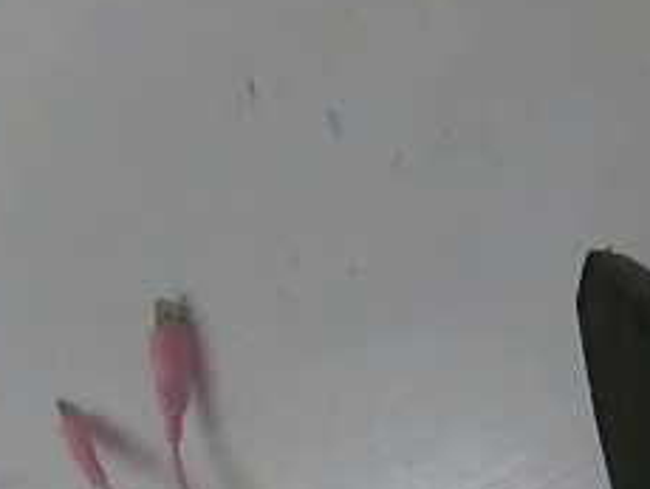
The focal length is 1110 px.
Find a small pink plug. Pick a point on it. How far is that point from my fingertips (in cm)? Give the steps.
Where the fingertips would meet: pixel (258, 278), depth ≈ 14.9 cm
Small pink plug: pixel (173, 329), depth ≈ 41.0 cm
Ahead = object depth - fingertip depth = 41.0 - 14.9 = 26.1 cm
Right of the fingertips ≈ -4.2 cm
Down from the fingertips ≈ 5.2 cm
Straight-line distance = sqrt(ahead^2 + right^2 + down^2) = sqrt(26.1^2 + (-4.2)^2 + 5.2^2) = 26.9 cm
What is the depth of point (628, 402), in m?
0.129
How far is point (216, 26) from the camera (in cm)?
43.8
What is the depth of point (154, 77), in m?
0.444
